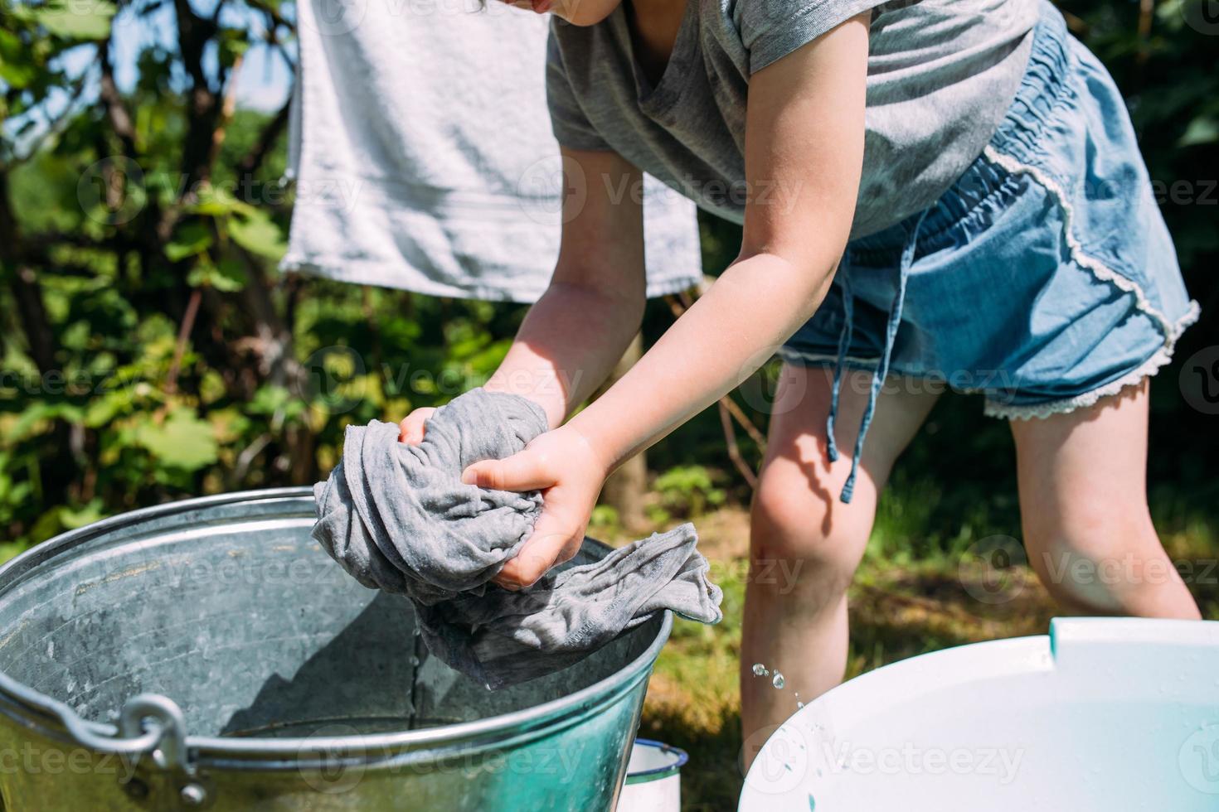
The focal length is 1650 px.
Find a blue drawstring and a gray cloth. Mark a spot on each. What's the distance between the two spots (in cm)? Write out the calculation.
Blue drawstring: pixel (879, 370), depth ≈ 128.9 cm
Gray cloth: pixel (474, 543), depth ≈ 99.7 cm
Difference across the image ≈ 31.2 cm
Depth difference = 128.9 − 99.7 = 29.2 cm
Straight-line distance = √(difference across the image² + depth difference²) = √(31.2² + 29.2²) = 42.7 cm
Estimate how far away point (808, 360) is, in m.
1.373
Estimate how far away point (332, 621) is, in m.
1.292
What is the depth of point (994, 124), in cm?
123.2
